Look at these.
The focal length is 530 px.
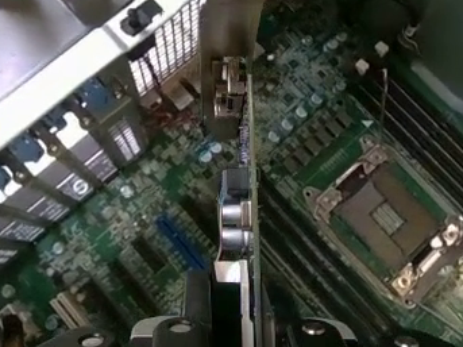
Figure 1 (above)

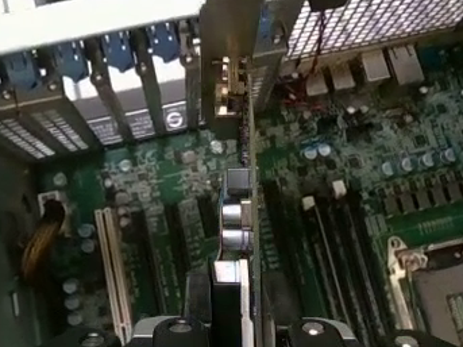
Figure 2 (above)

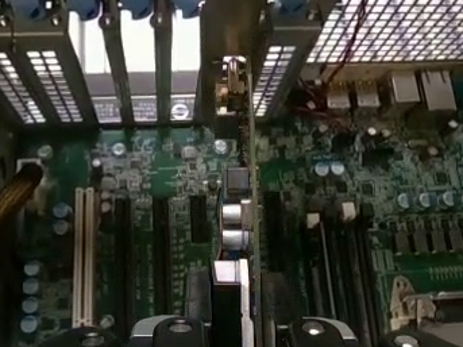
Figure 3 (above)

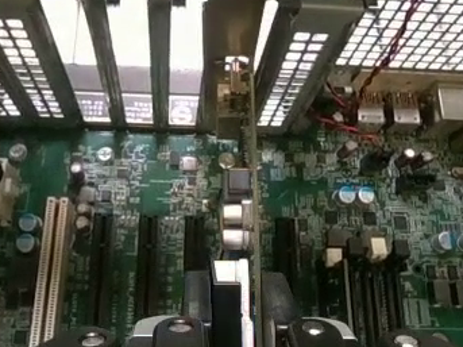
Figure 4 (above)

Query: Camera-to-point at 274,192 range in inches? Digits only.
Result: 10.2
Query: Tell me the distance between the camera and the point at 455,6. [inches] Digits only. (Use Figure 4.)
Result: 7.7
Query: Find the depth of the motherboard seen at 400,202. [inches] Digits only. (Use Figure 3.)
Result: 12.0
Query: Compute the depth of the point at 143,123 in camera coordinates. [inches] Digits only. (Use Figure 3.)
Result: 12.0
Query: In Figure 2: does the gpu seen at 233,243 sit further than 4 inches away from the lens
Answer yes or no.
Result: yes
